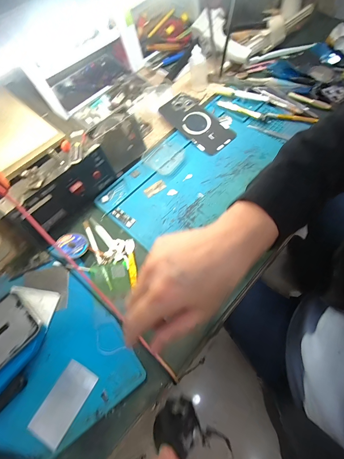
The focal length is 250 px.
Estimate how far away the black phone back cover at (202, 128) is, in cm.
48.7
